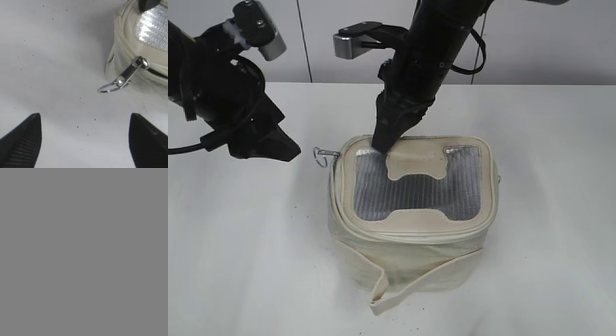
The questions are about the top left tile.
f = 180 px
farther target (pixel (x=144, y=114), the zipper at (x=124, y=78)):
pixel (x=144, y=114)
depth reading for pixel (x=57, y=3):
29 centimeters
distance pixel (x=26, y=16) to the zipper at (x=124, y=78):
22 centimeters
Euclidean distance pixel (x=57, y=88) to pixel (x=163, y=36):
17 centimeters
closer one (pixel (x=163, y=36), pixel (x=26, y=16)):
pixel (x=163, y=36)
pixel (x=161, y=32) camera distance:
15 centimeters
